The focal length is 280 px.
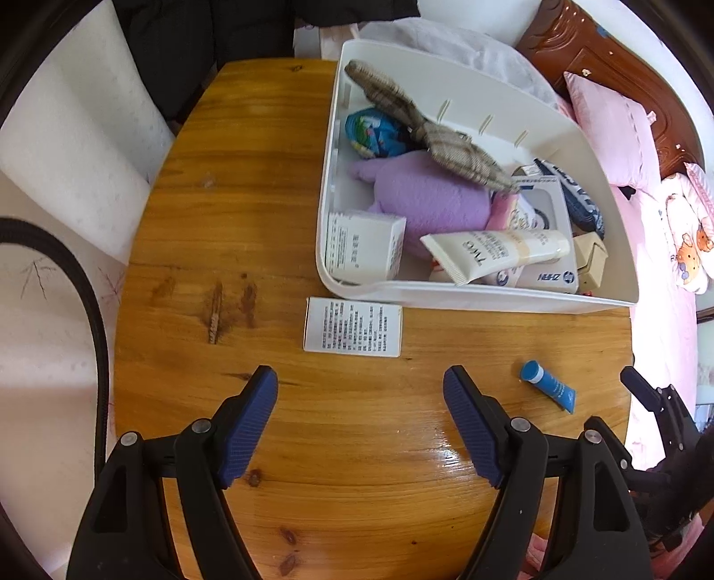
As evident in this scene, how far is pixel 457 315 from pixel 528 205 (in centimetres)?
10.8

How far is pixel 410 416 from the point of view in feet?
0.624

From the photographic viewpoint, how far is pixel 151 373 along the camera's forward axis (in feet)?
0.531

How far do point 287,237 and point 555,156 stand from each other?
341 mm

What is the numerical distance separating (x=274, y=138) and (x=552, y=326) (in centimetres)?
33.0

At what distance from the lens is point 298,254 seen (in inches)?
7.94

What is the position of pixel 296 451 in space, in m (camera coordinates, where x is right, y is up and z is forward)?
(-0.044, -0.110, 0.172)

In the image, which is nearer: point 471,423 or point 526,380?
point 471,423

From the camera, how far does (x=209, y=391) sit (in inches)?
6.68

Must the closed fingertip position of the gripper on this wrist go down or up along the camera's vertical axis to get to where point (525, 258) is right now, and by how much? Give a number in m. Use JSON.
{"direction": "up", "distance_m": 0.058}

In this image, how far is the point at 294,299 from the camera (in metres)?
0.195

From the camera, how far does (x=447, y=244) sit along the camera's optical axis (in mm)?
136

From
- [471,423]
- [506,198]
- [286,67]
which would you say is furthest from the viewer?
[286,67]

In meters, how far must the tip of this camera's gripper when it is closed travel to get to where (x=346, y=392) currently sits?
0.066

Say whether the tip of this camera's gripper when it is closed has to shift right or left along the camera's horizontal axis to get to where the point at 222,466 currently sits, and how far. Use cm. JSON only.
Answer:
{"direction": "left", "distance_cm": 3.6}

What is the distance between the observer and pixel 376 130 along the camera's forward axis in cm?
19.0

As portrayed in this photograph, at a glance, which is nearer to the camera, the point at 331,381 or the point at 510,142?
the point at 331,381

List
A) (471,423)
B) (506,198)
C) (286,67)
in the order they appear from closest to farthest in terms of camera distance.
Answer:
(471,423) → (506,198) → (286,67)

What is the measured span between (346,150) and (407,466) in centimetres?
26.2

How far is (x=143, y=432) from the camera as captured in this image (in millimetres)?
149

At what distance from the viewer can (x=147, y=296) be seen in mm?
173

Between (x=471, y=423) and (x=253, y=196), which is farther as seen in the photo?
(x=253, y=196)

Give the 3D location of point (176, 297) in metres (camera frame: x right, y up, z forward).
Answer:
(-0.138, 0.001, 0.178)

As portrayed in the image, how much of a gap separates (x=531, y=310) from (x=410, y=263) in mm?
119

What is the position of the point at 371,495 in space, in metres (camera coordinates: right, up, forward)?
(0.011, -0.152, 0.173)

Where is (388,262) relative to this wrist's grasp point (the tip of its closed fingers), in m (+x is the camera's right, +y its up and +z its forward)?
(0.018, 0.055, 0.022)

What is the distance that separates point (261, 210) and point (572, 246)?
25.1 cm
